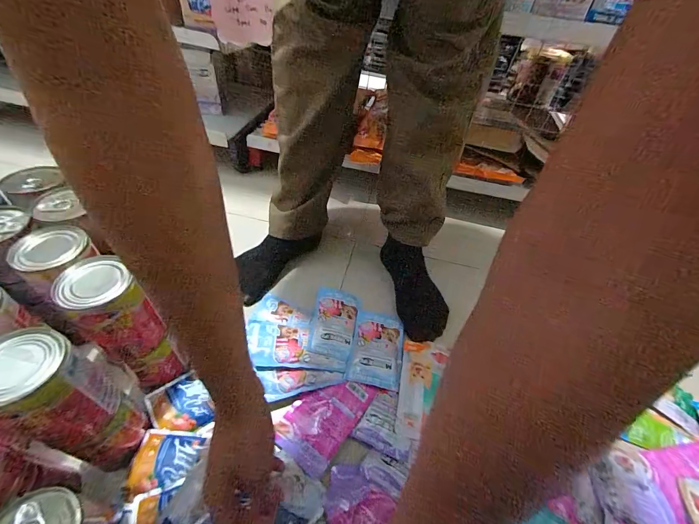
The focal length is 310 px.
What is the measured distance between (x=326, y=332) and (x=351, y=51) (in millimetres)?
448

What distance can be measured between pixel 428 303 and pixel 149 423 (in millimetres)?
476

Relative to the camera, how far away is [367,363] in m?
0.503

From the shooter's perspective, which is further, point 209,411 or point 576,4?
point 576,4

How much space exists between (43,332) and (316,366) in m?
0.319

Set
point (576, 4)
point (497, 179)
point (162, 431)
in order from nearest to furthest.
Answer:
point (162, 431)
point (576, 4)
point (497, 179)

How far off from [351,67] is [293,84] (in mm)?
96

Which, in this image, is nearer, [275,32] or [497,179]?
[275,32]

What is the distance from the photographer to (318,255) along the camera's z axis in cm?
69.1

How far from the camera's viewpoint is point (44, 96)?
16.4 centimetres

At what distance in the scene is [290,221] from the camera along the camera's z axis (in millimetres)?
604

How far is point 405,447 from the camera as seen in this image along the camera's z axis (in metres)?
0.423

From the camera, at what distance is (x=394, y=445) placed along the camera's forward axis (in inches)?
16.83

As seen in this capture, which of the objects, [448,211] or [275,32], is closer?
[275,32]

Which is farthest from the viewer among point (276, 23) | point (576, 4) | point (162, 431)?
point (576, 4)

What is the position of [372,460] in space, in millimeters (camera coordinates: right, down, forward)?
(32, 267, 421)

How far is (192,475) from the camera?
0.366 meters

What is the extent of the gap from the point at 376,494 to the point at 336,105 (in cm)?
57.8

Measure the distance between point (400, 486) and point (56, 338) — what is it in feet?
1.338

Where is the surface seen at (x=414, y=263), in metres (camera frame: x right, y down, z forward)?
(0.131, 0.003, 0.624)

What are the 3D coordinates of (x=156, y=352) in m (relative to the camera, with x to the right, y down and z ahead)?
(-0.249, 0.118, 0.404)

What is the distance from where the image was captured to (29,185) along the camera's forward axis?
0.420 meters

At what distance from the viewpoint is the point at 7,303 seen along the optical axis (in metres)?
0.309
